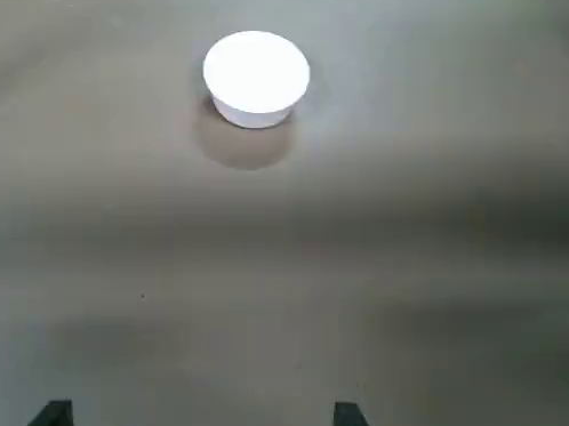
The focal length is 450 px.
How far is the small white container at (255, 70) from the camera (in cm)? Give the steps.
Actual span ~ 11.7 cm
Opposite edges: (219, 111), (289, 41)
Span in the image = sqrt((289 - 219)**2 + (111 - 41)**2) = 99 px
Depth = focal length * actual span / span in the image = 450 * 11.7 / 99 = 53.2 cm
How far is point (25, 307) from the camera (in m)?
0.45
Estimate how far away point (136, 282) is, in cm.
46.2
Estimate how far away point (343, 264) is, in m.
0.48
